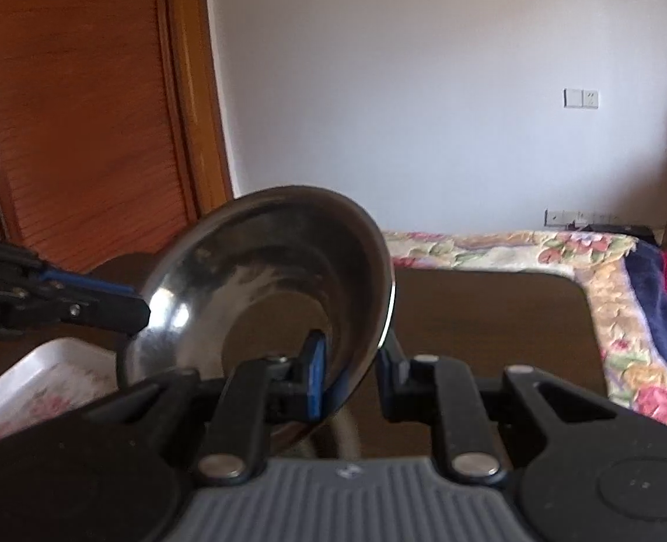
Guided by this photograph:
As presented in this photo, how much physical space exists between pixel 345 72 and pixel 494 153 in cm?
81.1

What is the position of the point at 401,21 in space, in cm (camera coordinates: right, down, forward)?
(30.0, -112.6, 170.2)

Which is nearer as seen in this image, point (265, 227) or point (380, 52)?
point (265, 227)

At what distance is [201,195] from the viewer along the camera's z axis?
146.4cm

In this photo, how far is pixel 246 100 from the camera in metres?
2.19

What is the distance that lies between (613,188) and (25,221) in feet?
7.20

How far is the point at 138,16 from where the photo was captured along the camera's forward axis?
106.0 cm

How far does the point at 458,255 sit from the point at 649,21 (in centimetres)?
139.6

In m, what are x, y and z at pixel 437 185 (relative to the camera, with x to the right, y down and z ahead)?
(0.498, -0.405, 1.991)

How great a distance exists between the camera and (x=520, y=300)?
0.36 meters

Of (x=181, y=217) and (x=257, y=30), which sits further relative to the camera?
(x=257, y=30)

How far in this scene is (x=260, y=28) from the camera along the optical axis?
1974mm

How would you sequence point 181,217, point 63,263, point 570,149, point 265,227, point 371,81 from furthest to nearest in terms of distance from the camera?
point 371,81 > point 570,149 > point 181,217 > point 63,263 > point 265,227

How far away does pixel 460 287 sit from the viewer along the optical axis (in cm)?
39.7

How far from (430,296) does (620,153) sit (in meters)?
1.74

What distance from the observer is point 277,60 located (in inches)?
79.65

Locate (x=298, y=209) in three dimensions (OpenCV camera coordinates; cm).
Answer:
(-1.3, -2.3, 16.2)

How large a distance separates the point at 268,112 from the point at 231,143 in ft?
1.03

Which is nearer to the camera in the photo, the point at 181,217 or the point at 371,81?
the point at 181,217

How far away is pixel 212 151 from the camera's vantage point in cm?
215.6

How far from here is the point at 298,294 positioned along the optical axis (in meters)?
0.17

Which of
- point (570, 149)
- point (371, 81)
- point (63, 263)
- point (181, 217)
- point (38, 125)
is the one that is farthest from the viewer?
point (371, 81)

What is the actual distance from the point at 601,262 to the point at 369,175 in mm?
1310
